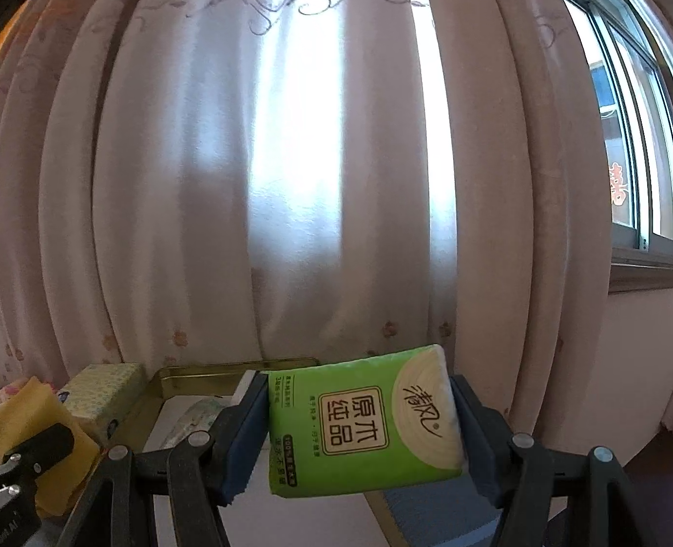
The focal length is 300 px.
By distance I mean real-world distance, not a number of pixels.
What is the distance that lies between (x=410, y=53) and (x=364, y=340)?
0.318 m

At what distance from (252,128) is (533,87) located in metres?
0.265

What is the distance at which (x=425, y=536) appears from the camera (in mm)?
134

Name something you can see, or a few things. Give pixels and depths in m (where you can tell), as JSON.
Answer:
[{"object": "window", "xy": [642, 150]}, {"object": "green tissue pack", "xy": [364, 416], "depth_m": 0.089}, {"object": "small wrapped packet", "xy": [194, 416], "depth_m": 0.231}]

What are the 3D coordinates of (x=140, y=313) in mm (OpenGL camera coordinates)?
(-225, -40, -287)

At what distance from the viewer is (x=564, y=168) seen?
173mm

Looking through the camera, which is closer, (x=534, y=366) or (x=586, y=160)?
(x=534, y=366)

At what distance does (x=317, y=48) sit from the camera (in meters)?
0.261

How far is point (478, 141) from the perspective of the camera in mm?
197

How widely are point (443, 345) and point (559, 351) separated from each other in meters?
0.145

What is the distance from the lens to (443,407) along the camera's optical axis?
86mm

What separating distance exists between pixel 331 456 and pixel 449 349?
29.1 cm

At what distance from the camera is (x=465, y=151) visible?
0.686 ft

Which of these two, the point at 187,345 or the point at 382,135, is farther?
the point at 187,345

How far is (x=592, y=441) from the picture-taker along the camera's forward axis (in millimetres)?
316

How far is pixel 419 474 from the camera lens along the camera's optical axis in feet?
0.243

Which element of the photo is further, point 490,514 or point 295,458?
point 490,514

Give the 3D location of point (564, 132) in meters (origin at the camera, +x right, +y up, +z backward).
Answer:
(0.245, 0.165, -0.234)
